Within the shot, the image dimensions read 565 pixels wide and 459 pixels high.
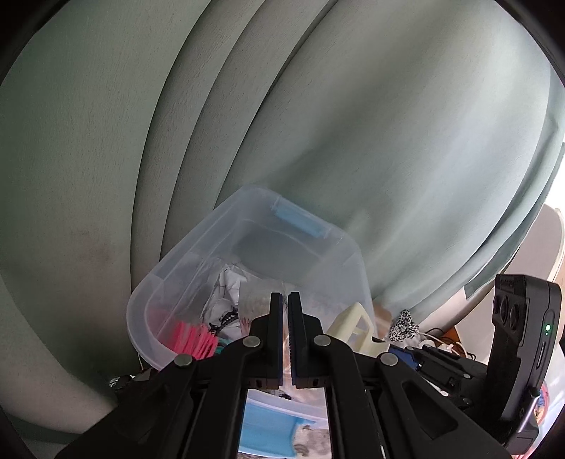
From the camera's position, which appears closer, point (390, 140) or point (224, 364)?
point (224, 364)

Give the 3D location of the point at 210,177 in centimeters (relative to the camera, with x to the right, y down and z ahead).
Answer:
(-8.7, -7.9, 25.5)

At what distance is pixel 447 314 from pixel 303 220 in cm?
49.0

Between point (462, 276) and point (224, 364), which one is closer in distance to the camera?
point (224, 364)

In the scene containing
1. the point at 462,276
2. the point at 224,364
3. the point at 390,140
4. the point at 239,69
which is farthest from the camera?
the point at 462,276

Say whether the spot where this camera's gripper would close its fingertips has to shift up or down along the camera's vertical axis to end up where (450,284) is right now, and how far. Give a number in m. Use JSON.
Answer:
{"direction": "down", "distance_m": 0.068}

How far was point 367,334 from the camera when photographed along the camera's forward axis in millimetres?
171

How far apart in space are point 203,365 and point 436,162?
0.358 meters

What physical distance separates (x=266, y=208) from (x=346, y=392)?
12.11 inches

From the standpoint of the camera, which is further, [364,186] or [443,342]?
[443,342]

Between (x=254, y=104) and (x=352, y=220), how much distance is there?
234mm

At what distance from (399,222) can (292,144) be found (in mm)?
215

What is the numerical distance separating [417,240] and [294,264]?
23.4cm

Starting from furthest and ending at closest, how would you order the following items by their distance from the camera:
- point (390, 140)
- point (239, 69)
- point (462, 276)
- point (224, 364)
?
point (462, 276), point (390, 140), point (239, 69), point (224, 364)

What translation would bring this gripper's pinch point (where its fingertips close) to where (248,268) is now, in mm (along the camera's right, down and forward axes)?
(-59, 18, 270)

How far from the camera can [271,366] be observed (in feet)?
0.230

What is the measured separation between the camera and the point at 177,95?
142mm

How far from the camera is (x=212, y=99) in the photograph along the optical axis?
188 millimetres

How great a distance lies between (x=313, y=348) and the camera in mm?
75

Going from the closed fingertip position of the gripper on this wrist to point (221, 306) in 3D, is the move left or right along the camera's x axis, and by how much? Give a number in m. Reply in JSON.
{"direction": "left", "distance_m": 0.072}

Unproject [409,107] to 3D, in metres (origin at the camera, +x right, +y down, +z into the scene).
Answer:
(0.176, -0.179, 0.212)

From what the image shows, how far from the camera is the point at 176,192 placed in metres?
0.241

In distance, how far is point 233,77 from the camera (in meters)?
0.181

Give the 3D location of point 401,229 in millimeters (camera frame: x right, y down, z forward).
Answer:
(210, -18, 330)

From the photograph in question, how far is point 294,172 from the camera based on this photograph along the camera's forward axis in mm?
304

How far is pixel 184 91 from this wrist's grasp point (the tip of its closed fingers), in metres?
0.187

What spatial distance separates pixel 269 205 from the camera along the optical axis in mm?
333
